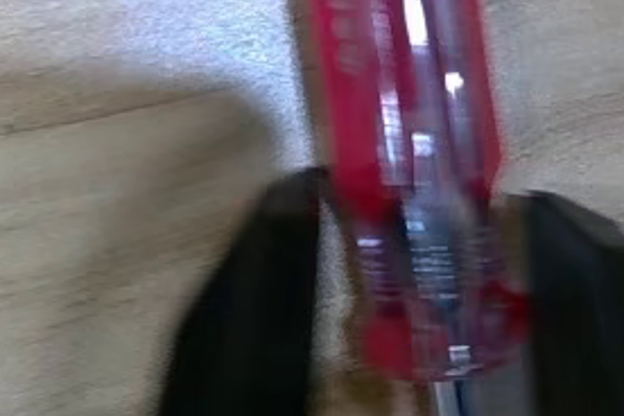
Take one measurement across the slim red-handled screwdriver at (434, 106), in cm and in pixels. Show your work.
Physical size ≈ 2.0 cm
Opposite edges: (332, 122), (493, 98)
Apparent size = √((493 − 332)² + (122 − 98)²) = 163 px
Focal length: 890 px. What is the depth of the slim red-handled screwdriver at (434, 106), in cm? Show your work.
Depth = focal length × physical size / apparent size = 890 × 2.0 / 163 = 10.9 cm
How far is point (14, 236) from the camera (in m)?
0.115
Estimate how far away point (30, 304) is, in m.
0.115
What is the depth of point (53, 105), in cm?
11.6
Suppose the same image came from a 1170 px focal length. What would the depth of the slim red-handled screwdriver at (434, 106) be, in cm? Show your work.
Depth = focal length × physical size / apparent size = 1170 × 2.0 / 163 = 14.4 cm
